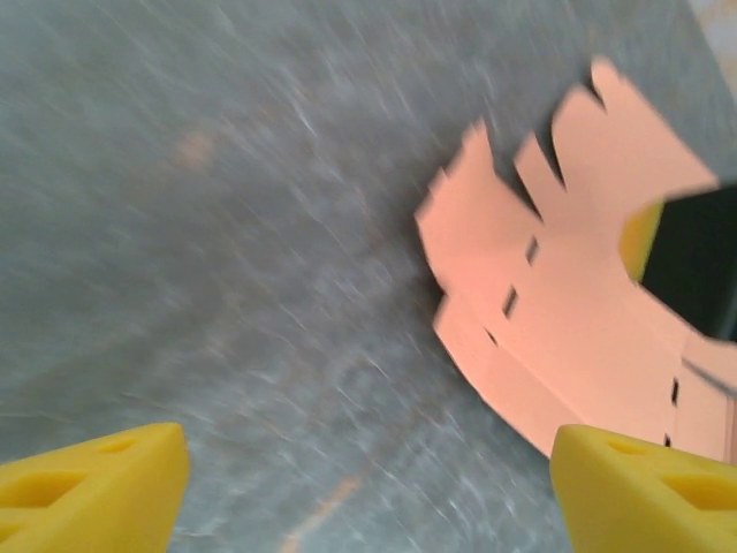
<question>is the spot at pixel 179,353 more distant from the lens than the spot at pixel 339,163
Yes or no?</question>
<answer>no</answer>
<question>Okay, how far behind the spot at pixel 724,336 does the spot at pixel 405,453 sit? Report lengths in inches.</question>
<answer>2 inches</answer>
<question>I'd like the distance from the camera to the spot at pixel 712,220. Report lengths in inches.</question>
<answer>6 inches</answer>
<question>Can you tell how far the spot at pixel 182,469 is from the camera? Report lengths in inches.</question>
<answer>4 inches</answer>
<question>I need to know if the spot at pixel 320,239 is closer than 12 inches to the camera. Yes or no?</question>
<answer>yes</answer>
